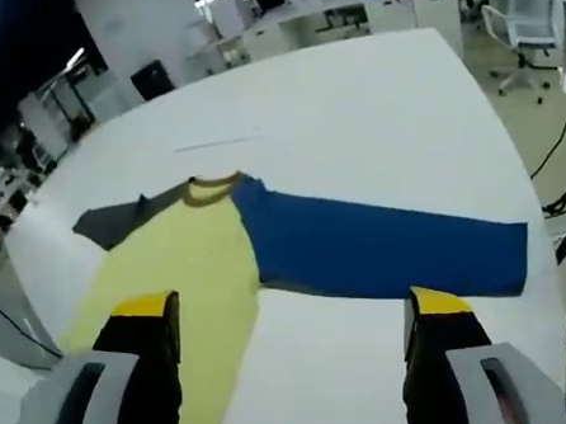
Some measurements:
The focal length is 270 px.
front-most of the surface at (342, 50), the surface at (306, 165) = surface at (306, 165)
front-most of the surface at (406, 31), the surface at (142, 306) = surface at (142, 306)
front-most of the surface at (420, 34), the surface at (401, 160) = surface at (401, 160)
spatial distance the surface at (306, 165) to the surface at (427, 302) (centimeters) = 35.3
